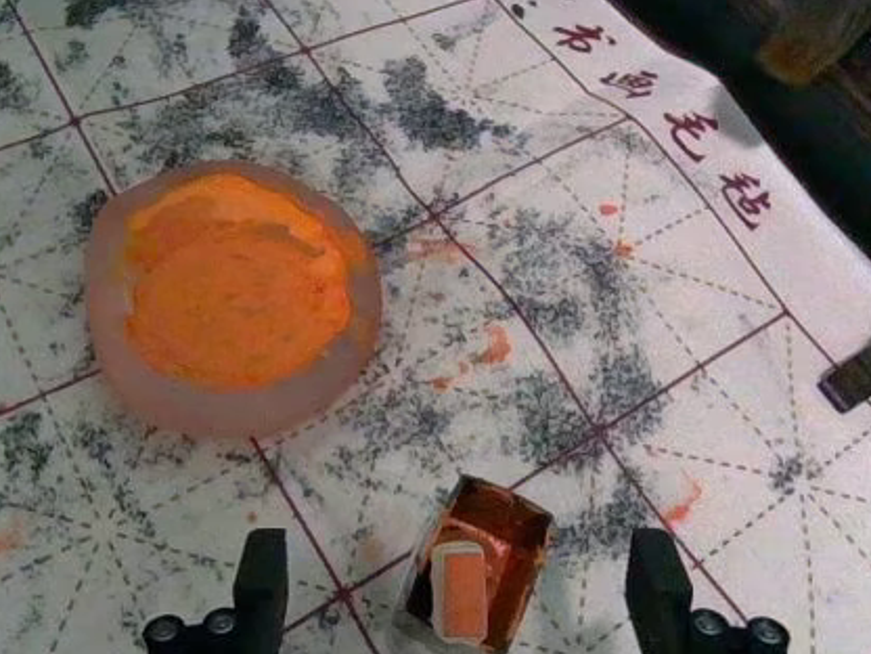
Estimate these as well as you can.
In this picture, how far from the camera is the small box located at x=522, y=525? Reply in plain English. The small box located at x=522, y=525 sits 8.4 in from the camera.
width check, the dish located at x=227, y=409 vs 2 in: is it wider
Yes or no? yes
